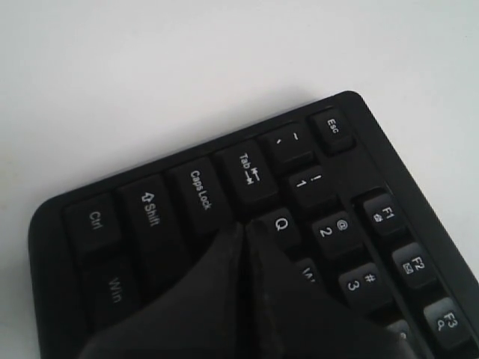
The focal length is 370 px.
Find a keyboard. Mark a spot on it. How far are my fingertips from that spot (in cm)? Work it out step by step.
Where the fingertips would meet: at (243, 268), depth ≈ 12.0 cm
Keyboard: at (316, 172), depth ≈ 13.7 cm
Ahead = object depth − fingertip depth = 13.7 − 12.0 = 1.7 cm
Right of the fingertips ≈ 2.7 cm
Down from the fingertips ≈ -3.1 cm
Distance = √(ahead² + right² + down²) = √(1.7² + 2.7² + (-3.1)²) = 4.4 cm
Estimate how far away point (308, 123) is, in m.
0.15
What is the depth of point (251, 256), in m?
0.09
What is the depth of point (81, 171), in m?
0.16
